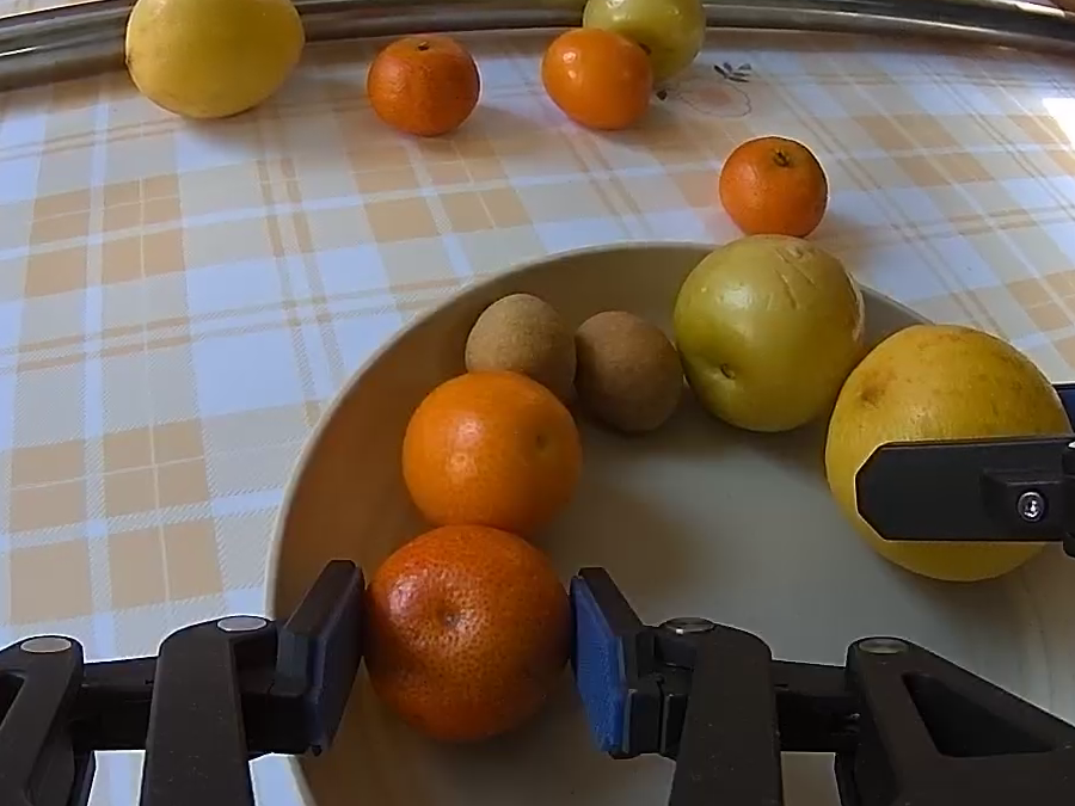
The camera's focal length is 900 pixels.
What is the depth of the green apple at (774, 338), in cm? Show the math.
Physical size ≈ 4.5 cm
Endpoints: (743, 239), (801, 424)
Apparent size = √((801 - 743)² + (424 - 239)²) = 194 px
Depth = focal length × physical size / apparent size = 900 × 4.5 / 194 = 20.9 cm
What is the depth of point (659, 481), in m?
0.202
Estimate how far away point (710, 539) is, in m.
0.193
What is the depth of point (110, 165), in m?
0.280
